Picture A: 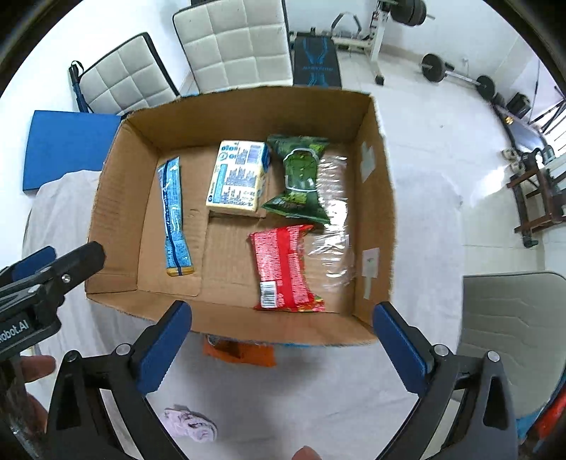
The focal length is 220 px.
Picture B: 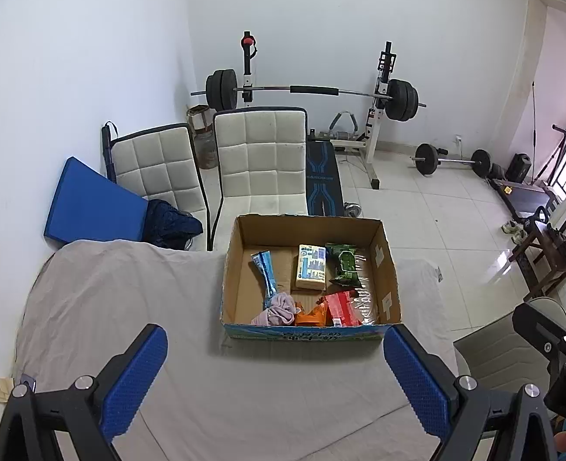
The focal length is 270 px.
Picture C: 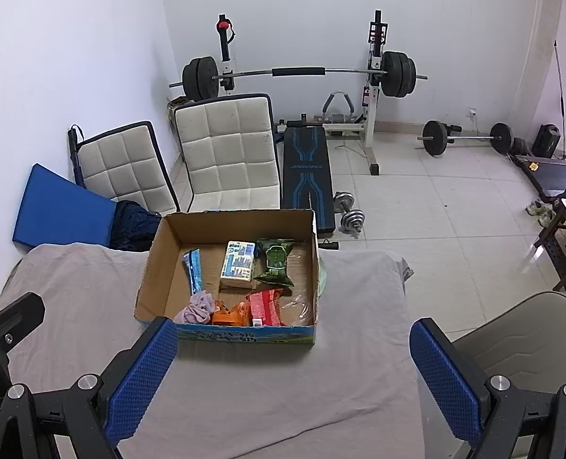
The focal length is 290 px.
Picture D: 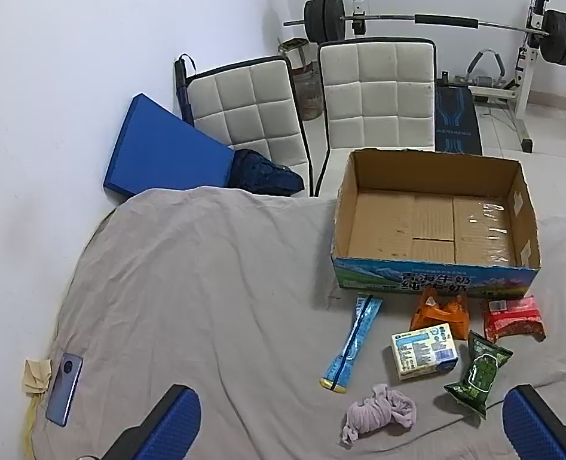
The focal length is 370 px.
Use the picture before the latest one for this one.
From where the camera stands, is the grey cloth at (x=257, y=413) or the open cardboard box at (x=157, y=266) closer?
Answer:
grey cloth
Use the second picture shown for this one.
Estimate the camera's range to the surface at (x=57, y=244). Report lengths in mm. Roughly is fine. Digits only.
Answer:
642
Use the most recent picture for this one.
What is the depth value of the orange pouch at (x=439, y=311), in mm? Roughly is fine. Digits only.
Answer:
514
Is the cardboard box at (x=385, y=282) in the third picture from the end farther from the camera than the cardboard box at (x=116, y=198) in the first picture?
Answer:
yep
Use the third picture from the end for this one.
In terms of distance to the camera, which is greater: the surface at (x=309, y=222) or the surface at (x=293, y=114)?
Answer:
surface at (x=293, y=114)
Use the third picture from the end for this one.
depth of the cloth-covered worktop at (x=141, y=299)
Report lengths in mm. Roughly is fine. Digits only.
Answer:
550
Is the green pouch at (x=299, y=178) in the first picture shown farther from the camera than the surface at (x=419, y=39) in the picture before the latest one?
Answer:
nope
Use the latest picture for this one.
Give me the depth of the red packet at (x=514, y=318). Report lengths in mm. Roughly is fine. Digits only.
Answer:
484
